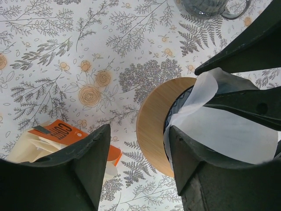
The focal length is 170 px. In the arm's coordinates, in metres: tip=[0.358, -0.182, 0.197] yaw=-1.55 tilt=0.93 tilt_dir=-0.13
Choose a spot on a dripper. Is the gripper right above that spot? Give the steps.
Dripper: pixel (151, 119)
Going straight down, the gripper lands at: (119, 121)
Offset right in the picture ≈ 0.023 m
Offset up in the picture ≈ 0.009 m
Picture right, in the arm's axes = (cos(yaw), sin(yaw)) = (cos(-1.55), sin(-1.55)) = (0.021, -1.000)
Picture up, in the arm's axes = (-sin(yaw), cos(yaw)) = (1.000, 0.021)
Move = offset right · picture right + offset up · picture up = 0.023 · (0.021, -1.000) + 0.009 · (1.000, 0.021) = (0.009, -0.023) m
New position = tip + move = (0.358, -0.182) + (0.009, -0.023) = (0.367, -0.205) m
Distance to move = √(0.009² + (-0.023)²) = 0.025 m
Lined up (within 0.02 m)? 0.025 ≥ 0.02, so no
